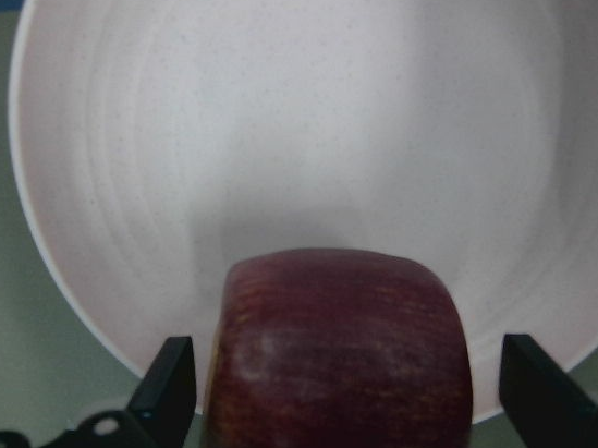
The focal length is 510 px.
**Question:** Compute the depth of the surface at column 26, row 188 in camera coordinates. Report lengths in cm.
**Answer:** I'd say 14.5 centimetres.

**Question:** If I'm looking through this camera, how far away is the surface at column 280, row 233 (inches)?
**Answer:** Depth: 6.9 inches.

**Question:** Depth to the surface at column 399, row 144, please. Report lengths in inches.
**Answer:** It's about 6.6 inches away.

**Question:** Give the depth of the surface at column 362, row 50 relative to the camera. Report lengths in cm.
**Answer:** The depth is 15.8 centimetres.

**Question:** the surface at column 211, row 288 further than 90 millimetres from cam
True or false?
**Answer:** true

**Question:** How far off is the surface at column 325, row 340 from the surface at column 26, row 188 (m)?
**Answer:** About 0.095 metres apart.

